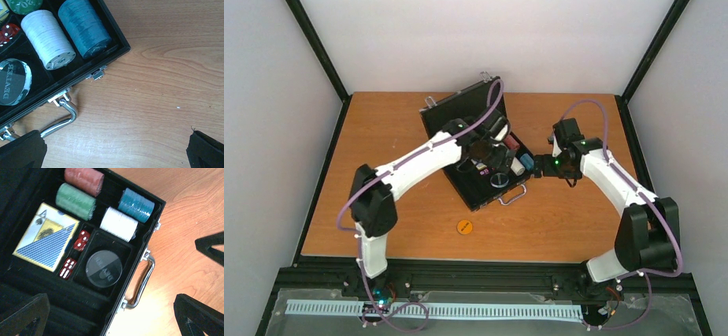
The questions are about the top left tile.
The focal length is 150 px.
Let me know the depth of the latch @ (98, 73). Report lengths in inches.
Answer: ~6.8 inches.
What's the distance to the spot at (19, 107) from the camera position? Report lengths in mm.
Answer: ~179 millimetres.
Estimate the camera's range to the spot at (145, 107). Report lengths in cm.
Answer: ~19.5 centimetres.
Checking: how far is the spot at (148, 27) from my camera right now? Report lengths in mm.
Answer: ~186 millimetres.
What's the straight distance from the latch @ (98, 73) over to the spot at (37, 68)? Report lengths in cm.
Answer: ~9.3 centimetres.
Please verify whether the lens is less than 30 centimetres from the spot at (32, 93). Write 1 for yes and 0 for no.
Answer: 1
